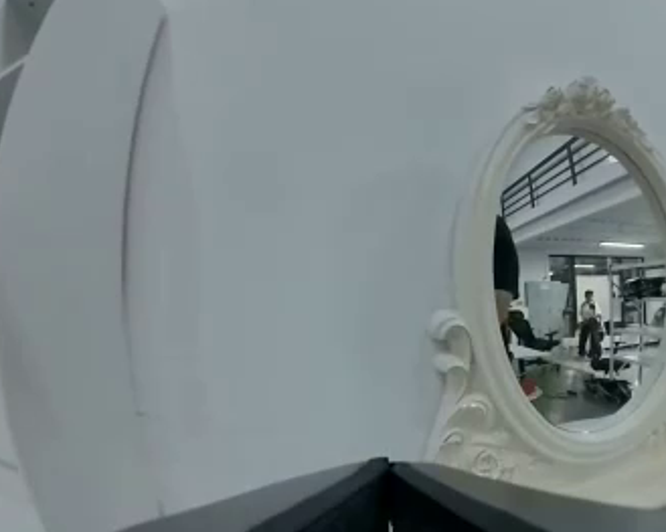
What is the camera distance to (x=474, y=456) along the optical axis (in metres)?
0.377

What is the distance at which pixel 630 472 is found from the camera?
33.6 cm

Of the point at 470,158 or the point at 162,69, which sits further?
the point at 162,69

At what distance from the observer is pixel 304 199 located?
0.498 metres

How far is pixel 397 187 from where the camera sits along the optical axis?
0.476 metres

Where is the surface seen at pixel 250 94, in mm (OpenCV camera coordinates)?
(-156, -316, 538)

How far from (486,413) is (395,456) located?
0.166 metres

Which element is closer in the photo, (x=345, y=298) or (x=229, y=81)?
(x=345, y=298)

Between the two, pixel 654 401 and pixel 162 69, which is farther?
pixel 162 69

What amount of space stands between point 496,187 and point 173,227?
541 mm

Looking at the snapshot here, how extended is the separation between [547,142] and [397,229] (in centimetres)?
32.4

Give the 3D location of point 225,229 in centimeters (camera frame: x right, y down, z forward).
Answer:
(-17.9, -6.3, 51.2)

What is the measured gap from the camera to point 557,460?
36.0cm

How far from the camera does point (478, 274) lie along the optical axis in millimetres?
415

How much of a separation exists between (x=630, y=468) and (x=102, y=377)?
3.225 ft

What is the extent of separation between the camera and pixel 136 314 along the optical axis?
51.7cm

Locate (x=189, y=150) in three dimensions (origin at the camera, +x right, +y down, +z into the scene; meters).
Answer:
(-0.264, -0.214, 0.541)

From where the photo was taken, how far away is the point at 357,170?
48.9 cm

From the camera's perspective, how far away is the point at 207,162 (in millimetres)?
532

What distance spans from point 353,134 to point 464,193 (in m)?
0.205

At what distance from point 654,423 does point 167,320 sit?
94.9cm
